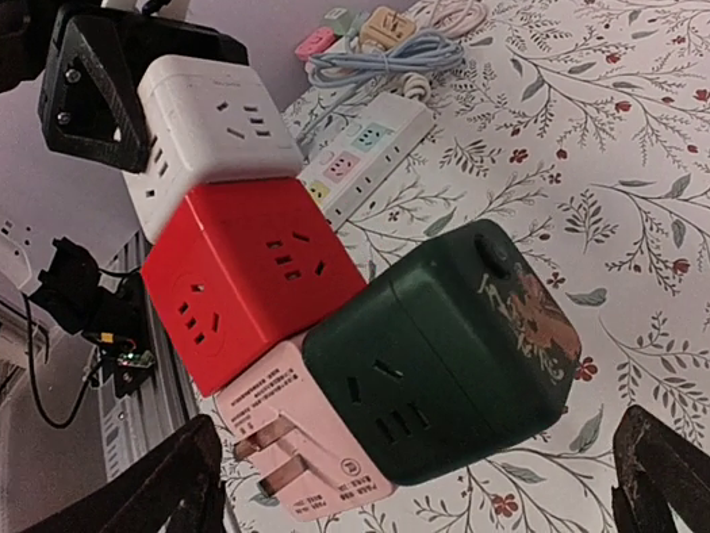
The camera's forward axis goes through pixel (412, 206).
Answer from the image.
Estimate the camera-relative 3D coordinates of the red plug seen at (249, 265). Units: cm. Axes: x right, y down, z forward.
[-5.1, 1.9, 14.0]
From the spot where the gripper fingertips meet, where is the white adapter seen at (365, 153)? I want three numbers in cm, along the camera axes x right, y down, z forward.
[-4.6, -10.4, 35.6]
